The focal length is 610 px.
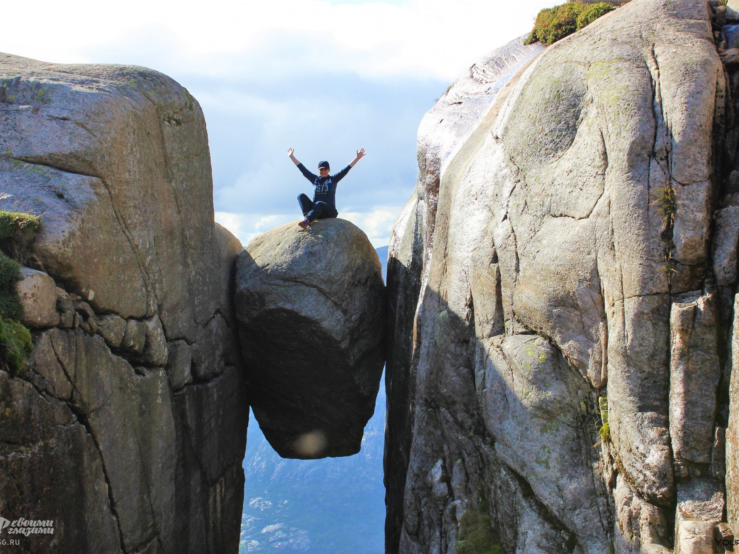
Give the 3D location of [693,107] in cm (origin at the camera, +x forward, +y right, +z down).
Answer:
(649, 346, -182)

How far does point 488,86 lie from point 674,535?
8686 mm

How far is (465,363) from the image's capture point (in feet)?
29.9

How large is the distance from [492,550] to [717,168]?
547cm

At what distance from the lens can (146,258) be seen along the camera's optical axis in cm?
910

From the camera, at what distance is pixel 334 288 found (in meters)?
11.6

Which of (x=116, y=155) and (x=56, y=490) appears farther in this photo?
(x=116, y=155)

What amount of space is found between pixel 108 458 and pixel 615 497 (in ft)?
20.6

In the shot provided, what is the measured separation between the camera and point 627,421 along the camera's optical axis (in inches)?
261

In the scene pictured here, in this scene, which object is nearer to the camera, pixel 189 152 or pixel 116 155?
pixel 116 155

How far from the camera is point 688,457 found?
622cm

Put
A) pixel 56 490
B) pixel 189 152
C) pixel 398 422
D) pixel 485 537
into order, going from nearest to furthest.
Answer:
pixel 56 490, pixel 485 537, pixel 189 152, pixel 398 422

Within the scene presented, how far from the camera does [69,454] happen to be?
718 cm

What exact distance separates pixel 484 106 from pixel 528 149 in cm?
339

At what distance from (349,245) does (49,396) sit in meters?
6.51

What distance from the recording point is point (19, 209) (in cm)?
743

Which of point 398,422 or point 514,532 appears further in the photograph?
point 398,422

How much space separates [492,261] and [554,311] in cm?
138

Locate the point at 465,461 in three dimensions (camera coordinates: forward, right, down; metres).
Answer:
(8.81, 1.40, 2.68)

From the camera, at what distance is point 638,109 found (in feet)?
22.2

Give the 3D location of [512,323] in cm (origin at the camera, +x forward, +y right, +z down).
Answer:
(822, 195, 63)

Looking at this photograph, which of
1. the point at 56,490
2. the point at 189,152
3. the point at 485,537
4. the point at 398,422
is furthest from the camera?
the point at 398,422

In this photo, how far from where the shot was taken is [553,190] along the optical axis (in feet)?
25.3
